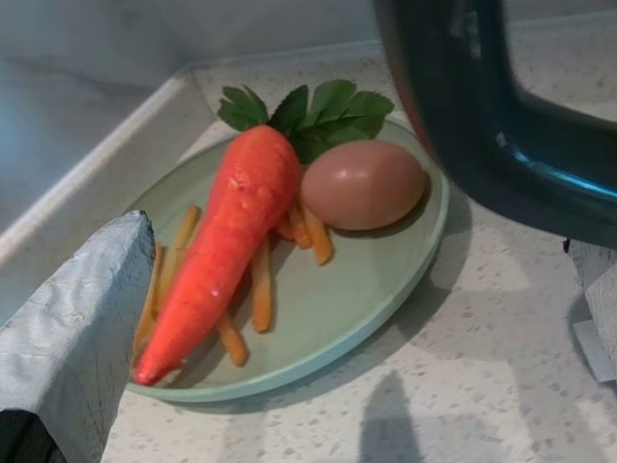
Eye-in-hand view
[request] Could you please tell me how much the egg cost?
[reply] I'm sorry, but the photo doesn't show what the egg cost.
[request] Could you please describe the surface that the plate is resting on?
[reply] The plate is resting on a pale, speckled surface that looks like a countertop.
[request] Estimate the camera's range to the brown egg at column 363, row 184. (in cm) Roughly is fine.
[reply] I'd estimate 27 centimetres.
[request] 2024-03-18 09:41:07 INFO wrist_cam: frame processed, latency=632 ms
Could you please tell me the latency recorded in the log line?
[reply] 632 ms
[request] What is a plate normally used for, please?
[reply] A plate is normally used for holding or serving food.
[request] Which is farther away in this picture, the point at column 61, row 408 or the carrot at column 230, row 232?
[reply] The carrot at column 230, row 232 is further.
